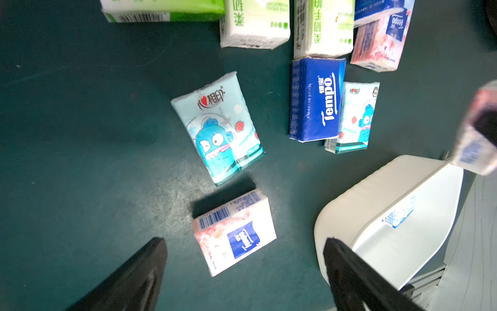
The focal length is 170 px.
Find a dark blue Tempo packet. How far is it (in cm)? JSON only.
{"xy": [318, 75], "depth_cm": 15.9}
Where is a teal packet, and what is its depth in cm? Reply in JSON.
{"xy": [211, 110], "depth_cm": 12.7}
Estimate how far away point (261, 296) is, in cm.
24.0
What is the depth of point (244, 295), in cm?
22.7
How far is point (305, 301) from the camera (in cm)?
28.6
